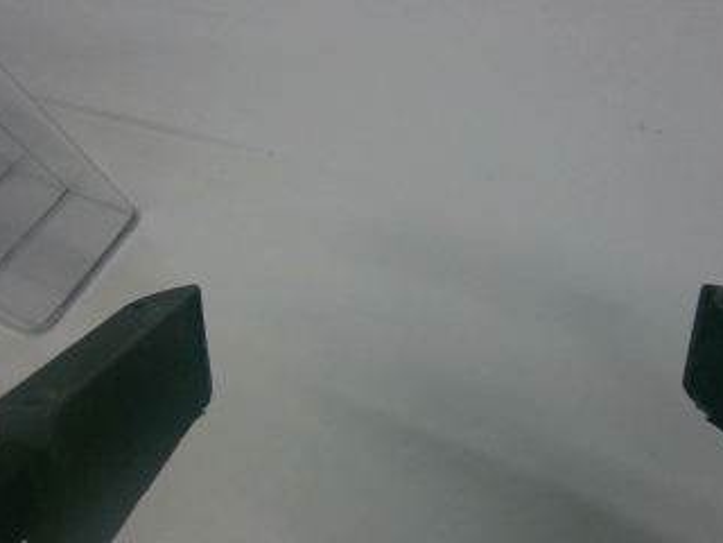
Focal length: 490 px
[INFO] depth difference (the box at (16, 243) farther than point (663, 458)): 93 mm
[INFO] point (645, 193) camera depth: 158 mm
[INFO] depth reading for point (403, 111): 204 mm
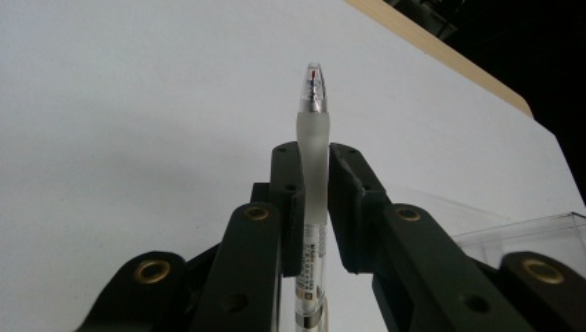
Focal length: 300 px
[INFO] depth difference (point (98, 277) farther than point (373, 183)): 52 mm
[INFO] point (191, 152) camera depth: 181 mm
[INFO] depth reading for point (295, 137): 228 mm
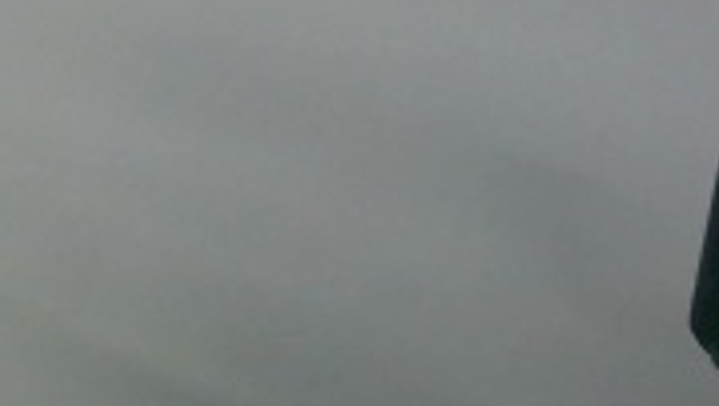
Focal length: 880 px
[INFO] point (78, 142) camera depth: 155 mm
[INFO] depth reading for point (395, 251): 148 mm
